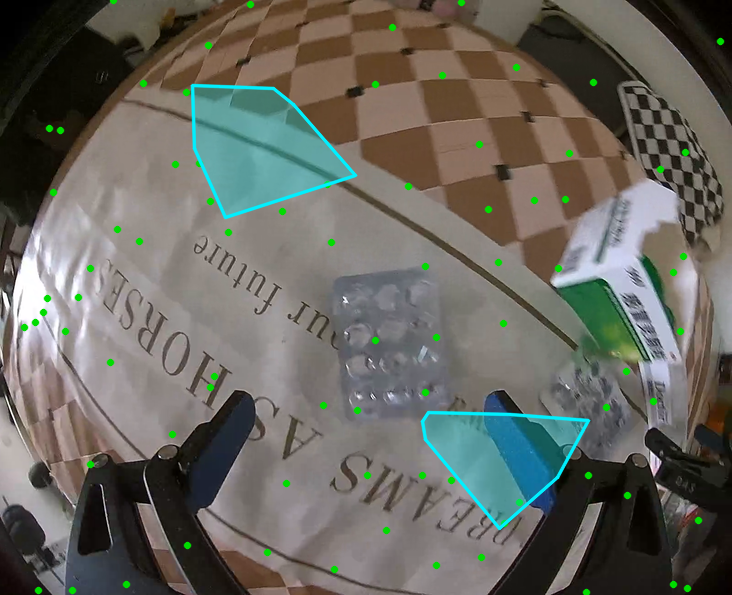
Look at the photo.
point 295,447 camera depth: 160 millimetres
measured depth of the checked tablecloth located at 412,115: 192 millimetres
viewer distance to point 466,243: 182 millimetres
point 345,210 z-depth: 177 millimetres
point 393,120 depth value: 190 millimetres
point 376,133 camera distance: 187 millimetres
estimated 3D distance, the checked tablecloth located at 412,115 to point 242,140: 141 millimetres
